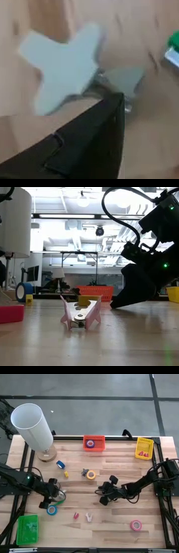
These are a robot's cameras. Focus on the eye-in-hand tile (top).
Query: Could you work out the distance between the spot at pixel (17, 123) and the spot at pixel (55, 141)?
1) 0.091 metres
2) 0.174 metres
Result: 1)
Query: In this picture, how far from the camera is the spot at pixel (55, 141)?
1) 0.077 metres
2) 0.150 metres
Result: 1)
Query: Guess how far the spot at pixel (17, 123) is from the lens.
1) 0.580 metres
2) 0.164 metres
3) 0.087 metres
4) 0.309 metres
Result: 2)
Query: The spot at pixel (78, 158) is less than 0.04 metres from camera, true?
1) No
2) Yes
Result: 1)
Query: For this image, determine the depth of the spot at pixel (150, 48).
1) 0.301 metres
2) 0.157 metres
Result: 2)
Query: How far does the camera sit from the spot at pixel (105, 6)?
1) 0.075 metres
2) 0.162 metres
Result: 2)
Query: Find the depth of the spot at pixel (4, 124).
1) 0.165 metres
2) 0.100 metres
3) 0.271 metres
Result: 1)
